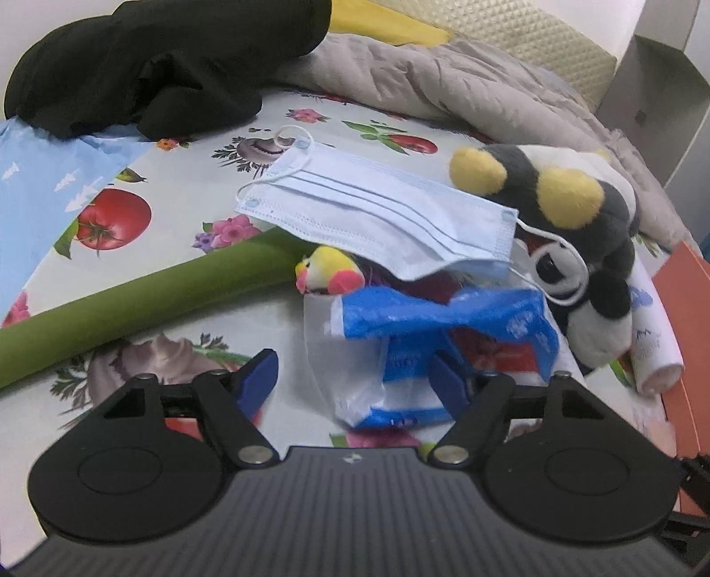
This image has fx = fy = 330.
**Which one's nearer, point (336, 43) or point (222, 203)?**
Point (222, 203)

**how far behind the green foam tube at (132, 302), depth-wise, is the fruit-print cloth at (186, 208)?**
93 millimetres

**What depth does the camera see the pale blue face mask at (381, 213) at?**
208 millimetres

**Distance, the green foam tube at (132, 302) to the pale blue face mask at (381, 213)?**
158 millimetres

**Point (249, 22) and the fruit-print cloth at (186, 208): distance?**
264 millimetres

**For this image, determine the depth of point (383, 190).**
214 millimetres

